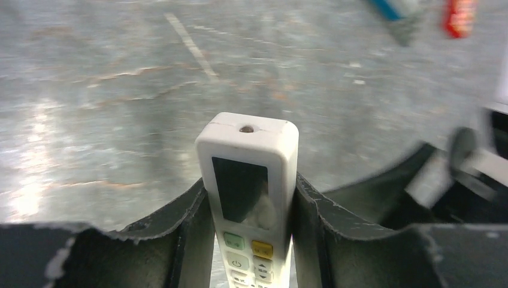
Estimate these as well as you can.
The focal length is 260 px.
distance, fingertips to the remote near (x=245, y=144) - 5.8 cm
